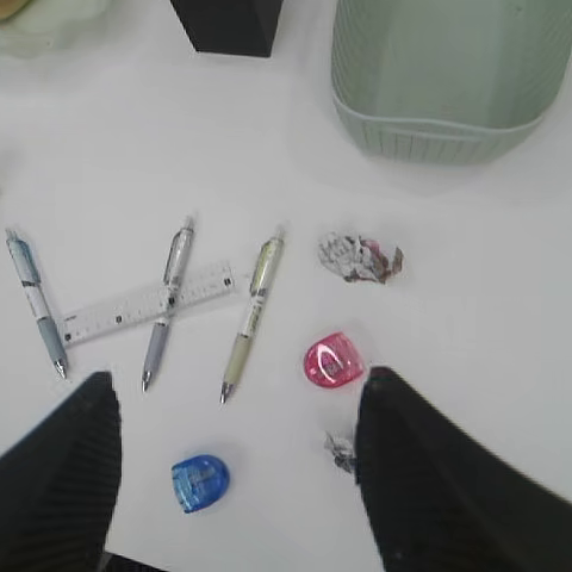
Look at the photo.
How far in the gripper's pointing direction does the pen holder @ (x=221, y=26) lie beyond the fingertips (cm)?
42.8 cm

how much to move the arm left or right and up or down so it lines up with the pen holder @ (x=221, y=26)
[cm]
0.3 cm to the left, then 5.0 cm up

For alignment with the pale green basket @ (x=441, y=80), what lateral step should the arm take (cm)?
17.5 cm to the right

